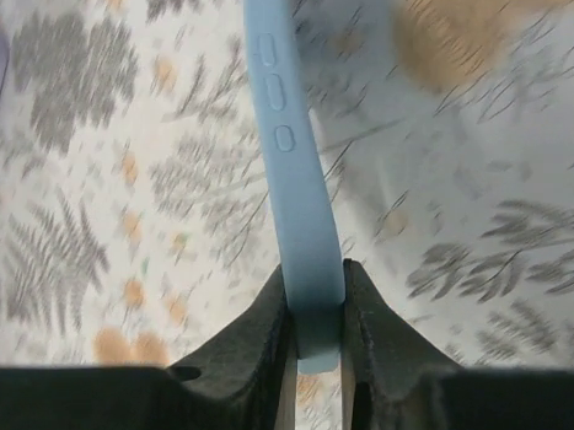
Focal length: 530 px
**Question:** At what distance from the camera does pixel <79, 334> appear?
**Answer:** approximately 37.7 cm

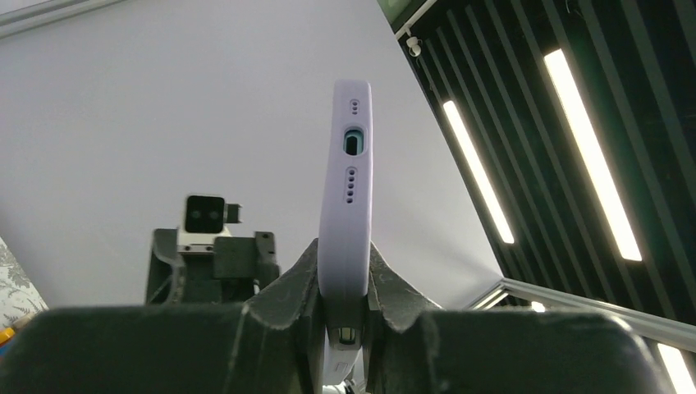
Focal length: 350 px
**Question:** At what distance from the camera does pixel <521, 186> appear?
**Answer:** approximately 241.9 cm

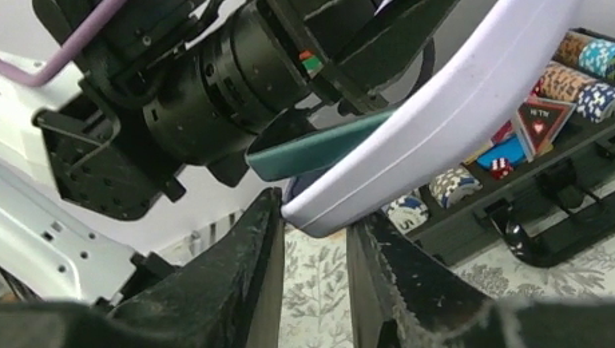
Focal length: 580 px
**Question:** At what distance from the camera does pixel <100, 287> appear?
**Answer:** approximately 43.4 cm

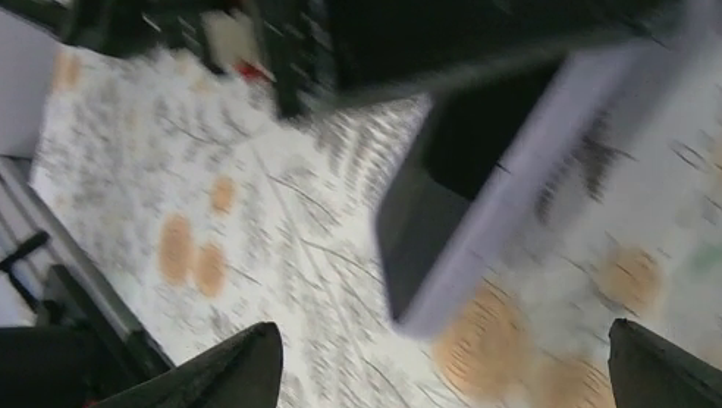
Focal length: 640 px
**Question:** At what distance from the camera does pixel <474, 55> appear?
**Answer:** approximately 11.2 cm

